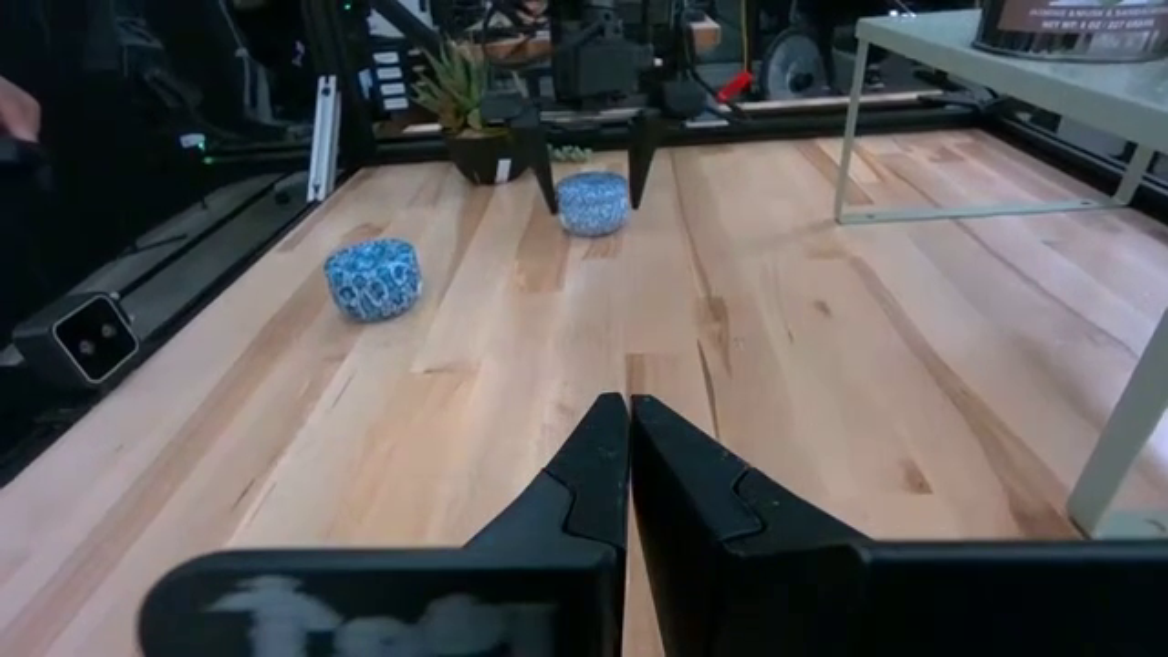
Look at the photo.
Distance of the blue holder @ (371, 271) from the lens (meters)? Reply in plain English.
The camera is separated from the blue holder @ (371, 271) by 0.390 metres.
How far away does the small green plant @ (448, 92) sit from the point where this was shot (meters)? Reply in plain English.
The small green plant @ (448, 92) lies at roughly 0.628 metres from the camera.
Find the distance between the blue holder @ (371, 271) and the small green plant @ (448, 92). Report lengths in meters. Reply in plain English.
A straight line from the blue holder @ (371, 271) to the small green plant @ (448, 92) would be 0.319 metres long.
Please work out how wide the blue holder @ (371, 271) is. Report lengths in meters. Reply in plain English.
The real-world width of the blue holder @ (371, 271) is close to 0.058 metres.
